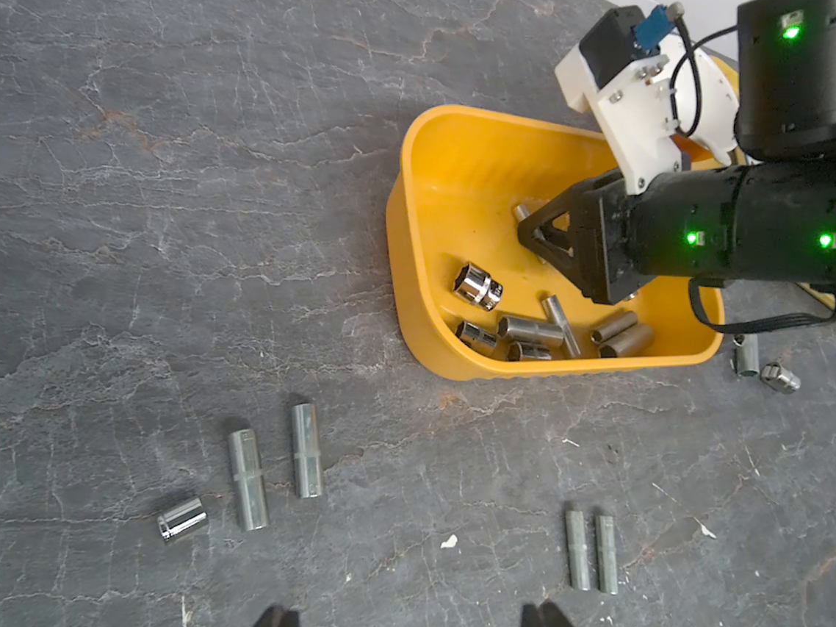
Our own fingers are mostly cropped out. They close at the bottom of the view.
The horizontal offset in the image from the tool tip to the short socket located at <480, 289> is 2.0 inches to the right.
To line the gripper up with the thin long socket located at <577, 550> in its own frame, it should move 4.4 inches to the right and 6.7 inches down.
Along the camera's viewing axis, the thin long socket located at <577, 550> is 12.7 inches out.
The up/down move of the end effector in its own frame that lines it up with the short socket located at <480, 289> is 1.4 inches down.
